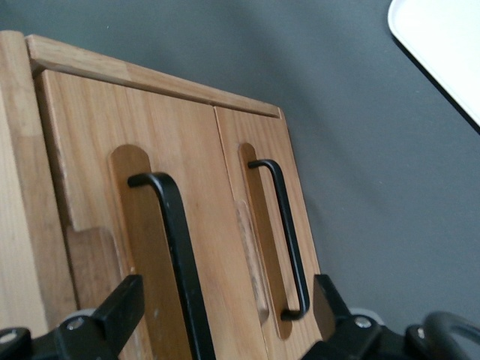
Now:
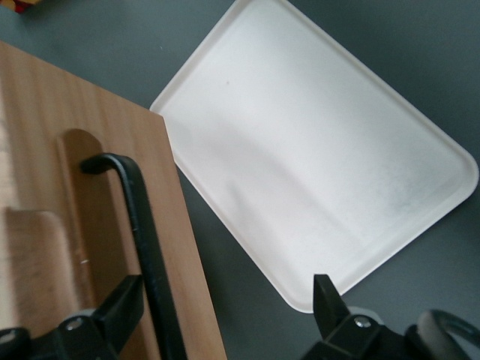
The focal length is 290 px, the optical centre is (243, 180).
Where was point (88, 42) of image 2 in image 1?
out of view
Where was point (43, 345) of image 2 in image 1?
on the gripper
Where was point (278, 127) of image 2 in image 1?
out of view
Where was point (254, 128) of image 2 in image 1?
out of view
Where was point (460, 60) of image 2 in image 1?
out of view
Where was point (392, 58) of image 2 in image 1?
out of view
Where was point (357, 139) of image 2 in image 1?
out of view
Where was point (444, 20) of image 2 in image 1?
out of view
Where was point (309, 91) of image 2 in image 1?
out of view
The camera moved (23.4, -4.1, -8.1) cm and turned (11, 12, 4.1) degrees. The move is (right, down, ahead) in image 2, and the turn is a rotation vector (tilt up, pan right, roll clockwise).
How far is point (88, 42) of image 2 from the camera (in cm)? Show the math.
Match in image 1: out of view, so can't triangulate
Depth by eye: about 52.7 cm
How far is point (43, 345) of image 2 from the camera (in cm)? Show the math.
Match in image 1: it moves with the camera, so can't triangulate
Depth by eye: about 9.5 cm
